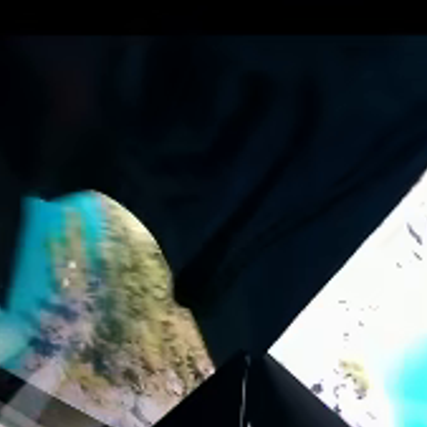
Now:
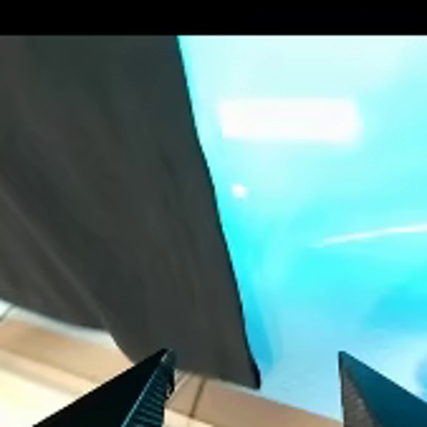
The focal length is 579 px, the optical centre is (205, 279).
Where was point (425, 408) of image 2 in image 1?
on the gripper
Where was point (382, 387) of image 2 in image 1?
on the gripper
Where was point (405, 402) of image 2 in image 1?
on the gripper
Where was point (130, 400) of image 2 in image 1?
on the gripper
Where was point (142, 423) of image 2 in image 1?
on the gripper
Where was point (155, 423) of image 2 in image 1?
on the gripper
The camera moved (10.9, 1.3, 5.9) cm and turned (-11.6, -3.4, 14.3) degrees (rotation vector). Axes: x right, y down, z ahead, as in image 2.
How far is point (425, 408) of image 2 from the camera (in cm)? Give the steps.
Match in image 1: it moves with the camera, so can't triangulate
Depth by eye: about 12.6 cm
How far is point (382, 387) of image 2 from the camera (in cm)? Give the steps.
Match in image 1: it moves with the camera, so can't triangulate
Depth by eye: about 13.7 cm
